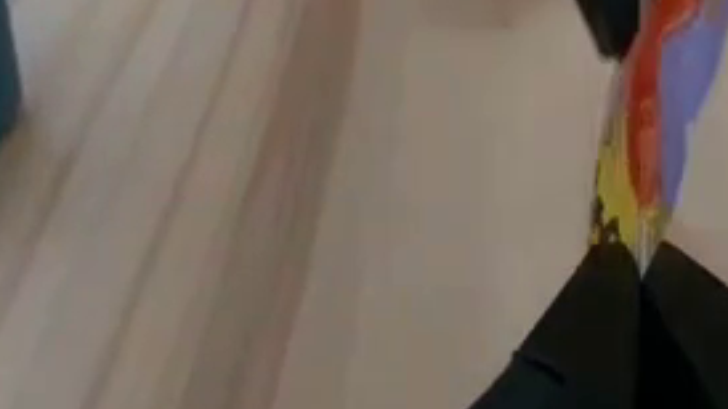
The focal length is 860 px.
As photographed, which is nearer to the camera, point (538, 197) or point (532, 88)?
point (538, 197)

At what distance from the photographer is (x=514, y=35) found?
0.369 meters

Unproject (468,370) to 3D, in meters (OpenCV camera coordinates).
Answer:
(0.033, 0.051, 0.269)

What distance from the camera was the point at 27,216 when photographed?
313 mm

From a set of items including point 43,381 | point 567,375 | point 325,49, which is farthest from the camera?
point 325,49

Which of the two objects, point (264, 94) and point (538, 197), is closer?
point (538, 197)

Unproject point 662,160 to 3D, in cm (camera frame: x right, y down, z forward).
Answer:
(3.6, -0.5, 10.0)

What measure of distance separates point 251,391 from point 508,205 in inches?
4.24

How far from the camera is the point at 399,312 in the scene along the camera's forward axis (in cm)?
28.3

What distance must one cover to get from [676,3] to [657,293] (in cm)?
4.1

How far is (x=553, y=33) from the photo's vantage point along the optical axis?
0.370 metres

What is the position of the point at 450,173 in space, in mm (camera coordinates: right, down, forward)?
(33, -11, 319)

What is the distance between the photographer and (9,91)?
32.3 cm

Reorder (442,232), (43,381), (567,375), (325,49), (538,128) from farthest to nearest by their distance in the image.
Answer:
(325,49) → (538,128) → (442,232) → (43,381) → (567,375)

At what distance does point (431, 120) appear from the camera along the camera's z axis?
337 mm

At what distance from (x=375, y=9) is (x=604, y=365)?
0.325 m

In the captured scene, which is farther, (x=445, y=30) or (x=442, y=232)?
(x=445, y=30)

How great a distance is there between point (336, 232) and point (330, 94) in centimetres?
6.8

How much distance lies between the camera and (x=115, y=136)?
33.5 centimetres

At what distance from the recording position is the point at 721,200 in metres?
0.307

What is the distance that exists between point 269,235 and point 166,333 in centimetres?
4.6

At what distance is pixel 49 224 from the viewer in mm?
311

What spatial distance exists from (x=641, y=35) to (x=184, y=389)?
0.197 metres
